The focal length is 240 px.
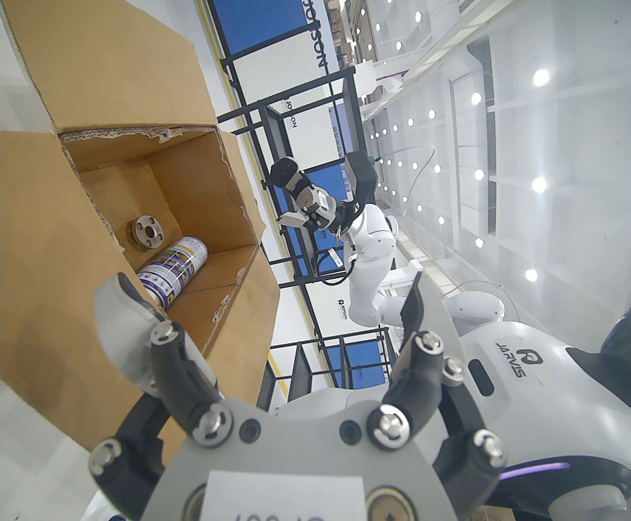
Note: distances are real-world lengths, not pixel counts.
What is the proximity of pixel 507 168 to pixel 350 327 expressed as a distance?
3749mm

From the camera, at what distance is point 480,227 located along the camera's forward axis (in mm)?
4492

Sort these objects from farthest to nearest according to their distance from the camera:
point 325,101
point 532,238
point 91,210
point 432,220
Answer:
point 432,220 > point 532,238 > point 325,101 > point 91,210

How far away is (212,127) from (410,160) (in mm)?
6450

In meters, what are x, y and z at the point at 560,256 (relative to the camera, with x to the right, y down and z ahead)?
(4.000, -0.126, 3.375)

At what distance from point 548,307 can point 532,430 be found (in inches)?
205.02

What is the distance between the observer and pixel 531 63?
2966 millimetres

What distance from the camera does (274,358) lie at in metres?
2.58

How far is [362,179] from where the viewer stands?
332mm

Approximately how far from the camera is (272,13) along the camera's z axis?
232.9 centimetres

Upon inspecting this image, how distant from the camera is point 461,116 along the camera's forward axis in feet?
13.76

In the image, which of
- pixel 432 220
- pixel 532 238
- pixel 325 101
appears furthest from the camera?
pixel 432 220

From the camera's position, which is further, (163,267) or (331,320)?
(331,320)

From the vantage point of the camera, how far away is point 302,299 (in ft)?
11.94

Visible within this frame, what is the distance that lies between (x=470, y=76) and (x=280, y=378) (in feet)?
18.22

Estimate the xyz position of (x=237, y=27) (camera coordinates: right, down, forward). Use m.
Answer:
(-0.694, -2.583, 2.412)

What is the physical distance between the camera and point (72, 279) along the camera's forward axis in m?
0.13

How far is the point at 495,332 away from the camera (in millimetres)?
414

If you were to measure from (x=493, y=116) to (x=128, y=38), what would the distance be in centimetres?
542.1

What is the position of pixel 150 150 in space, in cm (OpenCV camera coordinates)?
(-24.6, -18.6, 37.3)

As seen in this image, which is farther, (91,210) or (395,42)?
(395,42)

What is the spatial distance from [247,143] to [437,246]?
4.76 meters

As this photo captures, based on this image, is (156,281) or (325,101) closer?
(156,281)
